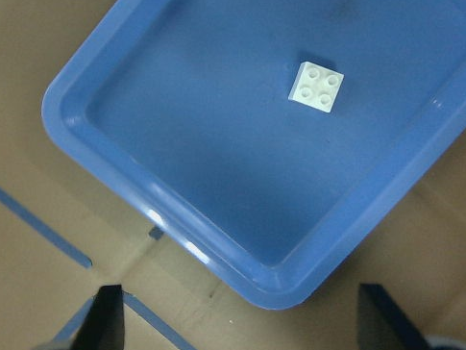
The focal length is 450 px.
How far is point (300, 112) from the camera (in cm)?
37.3
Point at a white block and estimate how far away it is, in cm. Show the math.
Position in the image: (316, 86)
Edge pixels: (296, 79), (336, 94)
Size in the image = √((336 − 296)² + (94 − 79)²) = 43 px
Physical size ≈ 3.4 cm
Distance from the camera = focal length × physical size ÷ size in the image = 450 × 3.4 ÷ 43 = 35.6 cm
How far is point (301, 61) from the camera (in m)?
0.368
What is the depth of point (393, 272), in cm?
39.0
